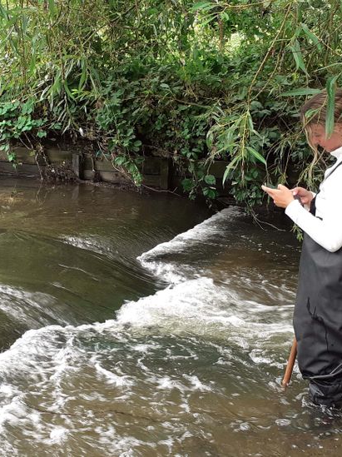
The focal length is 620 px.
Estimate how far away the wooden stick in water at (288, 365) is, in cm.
351.0
